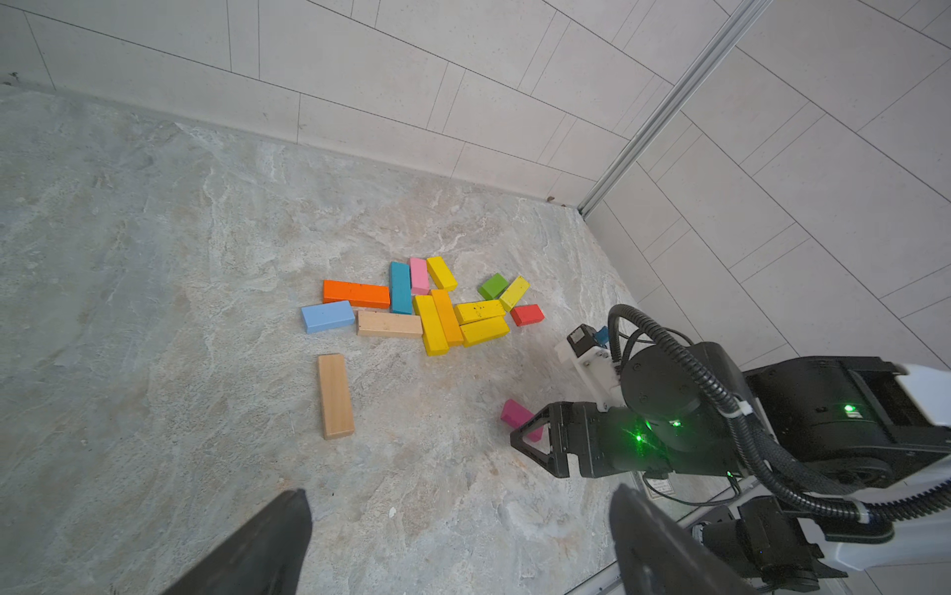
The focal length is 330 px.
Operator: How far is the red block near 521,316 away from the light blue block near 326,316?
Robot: about 310 mm
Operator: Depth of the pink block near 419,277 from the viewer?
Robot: about 515 mm
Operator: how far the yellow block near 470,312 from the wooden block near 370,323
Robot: about 155 mm
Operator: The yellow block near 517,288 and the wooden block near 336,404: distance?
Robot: about 356 mm
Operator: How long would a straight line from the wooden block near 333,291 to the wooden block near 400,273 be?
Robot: about 106 mm
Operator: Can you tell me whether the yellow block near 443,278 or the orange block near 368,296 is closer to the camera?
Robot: the orange block
